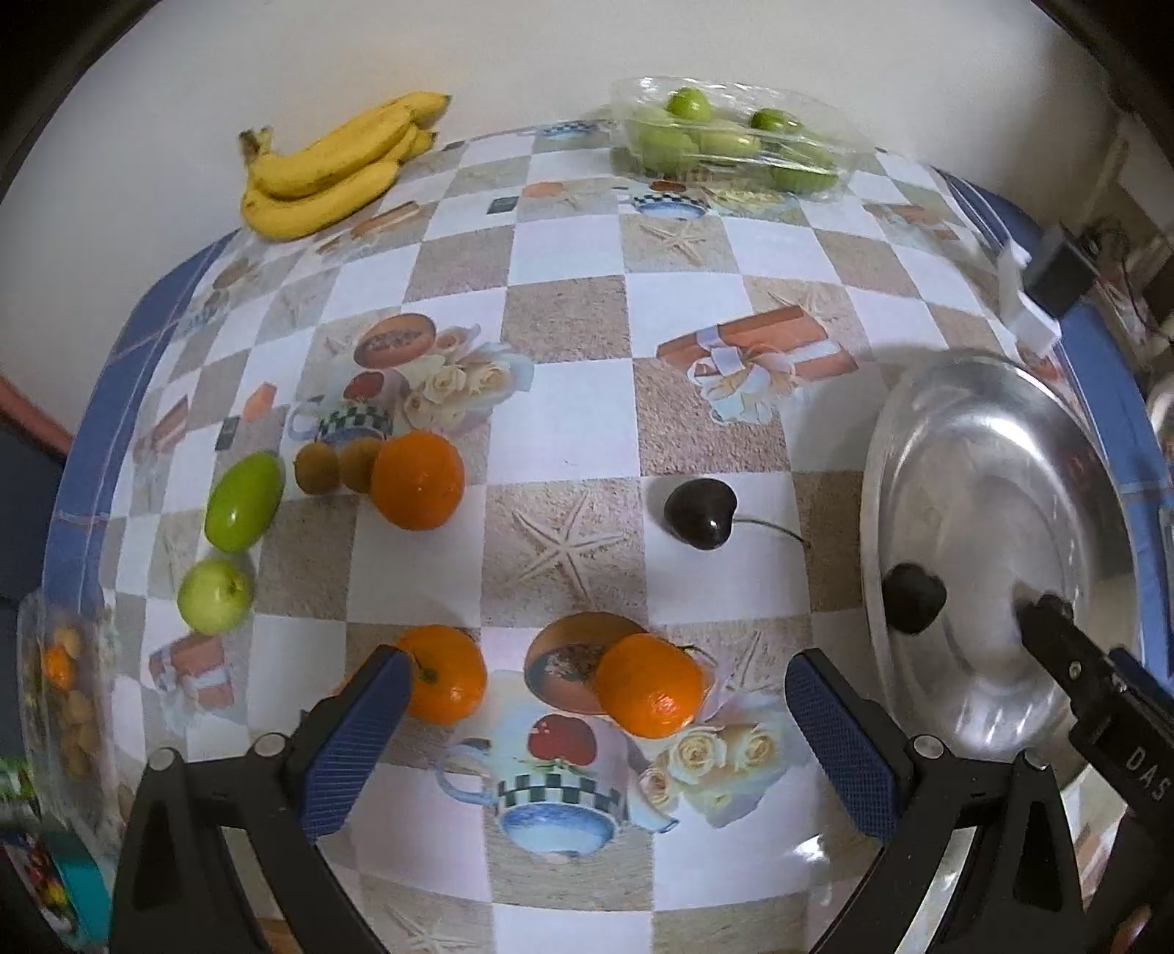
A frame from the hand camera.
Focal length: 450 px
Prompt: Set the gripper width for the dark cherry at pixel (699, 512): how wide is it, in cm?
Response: 2.7 cm

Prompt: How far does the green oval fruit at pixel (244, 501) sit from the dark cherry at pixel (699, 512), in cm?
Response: 21.2 cm

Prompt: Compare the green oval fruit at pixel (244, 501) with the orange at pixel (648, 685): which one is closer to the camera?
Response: the orange

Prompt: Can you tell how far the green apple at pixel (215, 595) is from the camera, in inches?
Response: 6.1 in

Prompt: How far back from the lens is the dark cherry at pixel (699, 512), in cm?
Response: 16.2 cm

